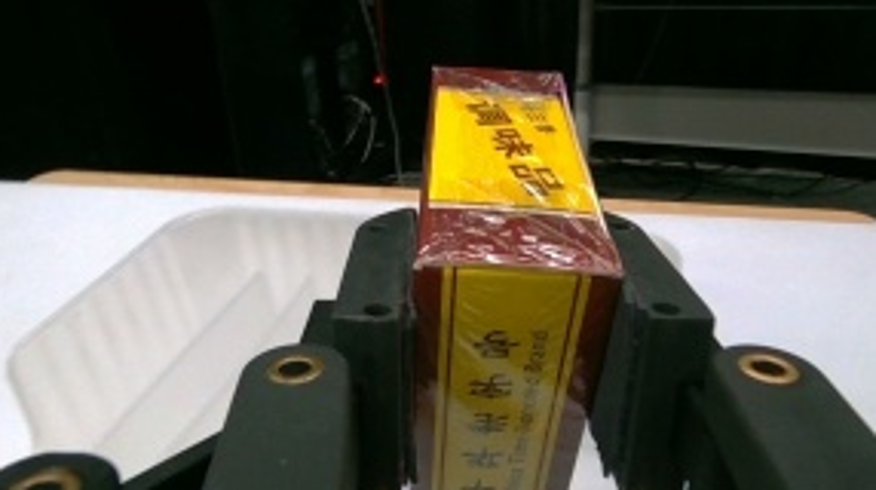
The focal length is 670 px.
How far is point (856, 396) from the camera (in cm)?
30.9
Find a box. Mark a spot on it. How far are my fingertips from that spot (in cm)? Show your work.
Where the fingertips would meet: pixel (486, 277), depth ≈ 11.2 cm
Box: pixel (519, 274), depth ≈ 7.8 cm
Ahead = object depth - fingertip depth = 7.8 - 11.2 = -3.4 cm
Right of the fingertips ≈ 0.1 cm
Down from the fingertips ≈ -0.2 cm
Total distance = √(ahead² + right² + down²) = √((-3.4)² + 0.1² + (-0.2)²) = 3.4 cm
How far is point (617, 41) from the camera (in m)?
1.722
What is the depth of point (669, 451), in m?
0.079
